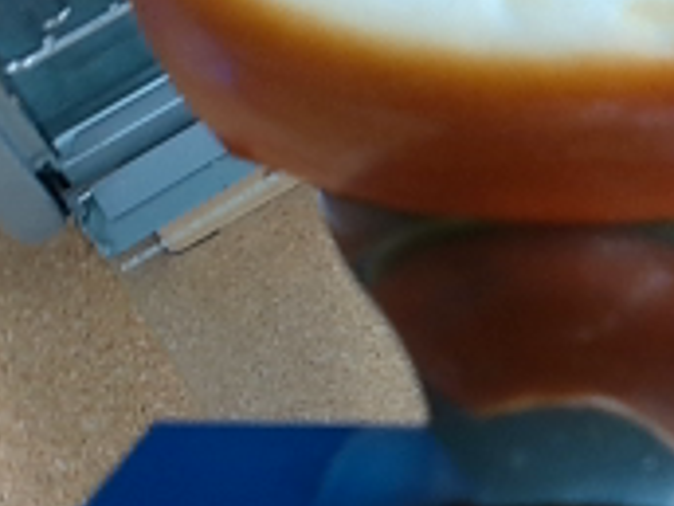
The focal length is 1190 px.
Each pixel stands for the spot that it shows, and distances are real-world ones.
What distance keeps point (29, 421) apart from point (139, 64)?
0.136 meters

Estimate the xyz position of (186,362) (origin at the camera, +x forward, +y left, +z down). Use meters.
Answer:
(0.441, 0.055, 0.040)

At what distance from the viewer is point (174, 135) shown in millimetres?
394

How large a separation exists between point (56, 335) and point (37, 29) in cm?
14.0

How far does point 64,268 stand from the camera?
1.511 feet

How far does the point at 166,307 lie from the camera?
0.450 metres

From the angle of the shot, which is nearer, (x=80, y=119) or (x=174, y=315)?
(x=80, y=119)

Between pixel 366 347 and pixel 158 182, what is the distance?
99 mm

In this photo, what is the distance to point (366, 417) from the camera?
1.397 ft

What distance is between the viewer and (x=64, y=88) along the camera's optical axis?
1.314 ft

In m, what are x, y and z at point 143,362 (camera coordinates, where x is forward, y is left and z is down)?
(0.443, 0.070, 0.040)

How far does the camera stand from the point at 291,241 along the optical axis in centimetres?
45.5

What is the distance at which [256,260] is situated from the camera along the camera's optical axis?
0.453 m

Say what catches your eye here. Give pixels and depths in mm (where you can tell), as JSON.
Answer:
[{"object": "toast", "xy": [609, 1]}, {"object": "oven", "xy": [29, 41], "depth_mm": 345}]

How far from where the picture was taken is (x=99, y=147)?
385 mm

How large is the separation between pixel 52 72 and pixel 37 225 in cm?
5.6
